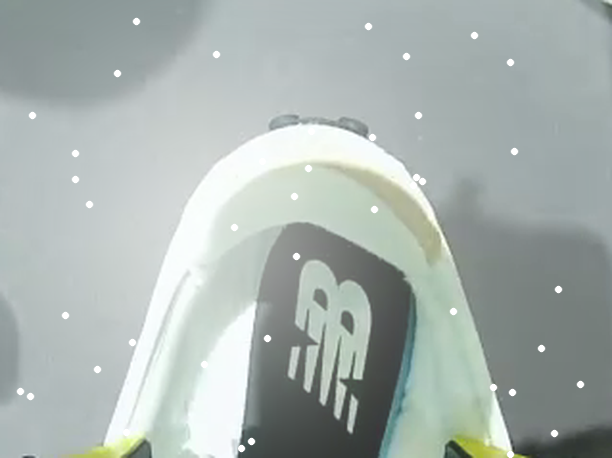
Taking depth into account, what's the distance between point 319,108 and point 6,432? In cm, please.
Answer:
26.5
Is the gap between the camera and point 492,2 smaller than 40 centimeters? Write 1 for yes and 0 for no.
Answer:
1
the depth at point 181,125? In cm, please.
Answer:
20.1
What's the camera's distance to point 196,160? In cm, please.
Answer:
19.8
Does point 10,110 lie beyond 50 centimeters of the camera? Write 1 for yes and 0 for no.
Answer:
0
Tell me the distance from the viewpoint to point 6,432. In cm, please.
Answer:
17.8
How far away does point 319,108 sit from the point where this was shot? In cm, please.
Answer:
20.0
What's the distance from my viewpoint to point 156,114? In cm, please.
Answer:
20.3
